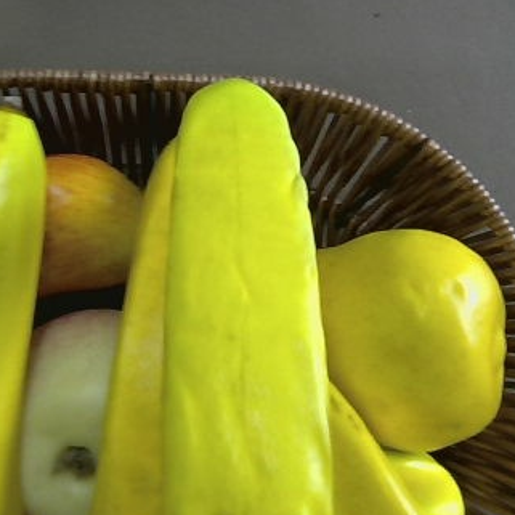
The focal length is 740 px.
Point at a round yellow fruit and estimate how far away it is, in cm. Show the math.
Position in the image: (411, 304)
Opposite edges: (406, 230), (424, 449)
Apparent span = √((424 - 406)² + (449 - 230)²) = 220 px
True span ≈ 7.5 cm
Depth = focal length · true span / apparent span = 740 · 7.5 / 220 = 25.2 cm
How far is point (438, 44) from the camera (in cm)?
32.6
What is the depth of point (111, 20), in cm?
33.1
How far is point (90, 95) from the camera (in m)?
0.286
